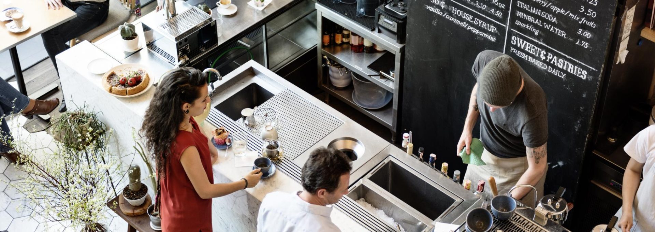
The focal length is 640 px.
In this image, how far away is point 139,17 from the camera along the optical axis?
530cm

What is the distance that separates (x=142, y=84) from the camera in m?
3.80

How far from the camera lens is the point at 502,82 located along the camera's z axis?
2826 mm

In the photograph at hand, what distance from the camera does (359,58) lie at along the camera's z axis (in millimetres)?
4773

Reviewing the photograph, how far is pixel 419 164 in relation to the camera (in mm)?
3316

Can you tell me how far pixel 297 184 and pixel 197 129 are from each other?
0.58 m

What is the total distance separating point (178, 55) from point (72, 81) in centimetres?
71

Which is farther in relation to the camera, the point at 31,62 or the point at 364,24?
the point at 31,62

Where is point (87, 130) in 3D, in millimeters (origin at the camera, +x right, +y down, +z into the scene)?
(-1499, 93, 3979)

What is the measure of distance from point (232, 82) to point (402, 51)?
1162mm

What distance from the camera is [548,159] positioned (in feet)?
12.3

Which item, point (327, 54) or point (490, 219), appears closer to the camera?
point (490, 219)

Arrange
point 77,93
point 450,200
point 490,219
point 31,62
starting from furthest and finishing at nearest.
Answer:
point 31,62 > point 77,93 > point 450,200 > point 490,219

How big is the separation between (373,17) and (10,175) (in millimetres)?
2832

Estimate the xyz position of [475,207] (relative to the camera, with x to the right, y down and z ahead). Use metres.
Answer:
(0.71, 0.43, 3.04)

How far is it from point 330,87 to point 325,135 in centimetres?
163

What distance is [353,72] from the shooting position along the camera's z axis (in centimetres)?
492

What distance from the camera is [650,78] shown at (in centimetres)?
356

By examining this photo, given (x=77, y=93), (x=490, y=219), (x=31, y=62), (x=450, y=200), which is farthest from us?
(x=31, y=62)

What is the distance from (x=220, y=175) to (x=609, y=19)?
2052mm

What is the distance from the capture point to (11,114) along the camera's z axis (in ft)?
15.7

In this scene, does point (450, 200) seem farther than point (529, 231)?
Yes

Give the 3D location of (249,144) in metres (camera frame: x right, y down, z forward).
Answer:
(-0.42, 0.15, 3.45)
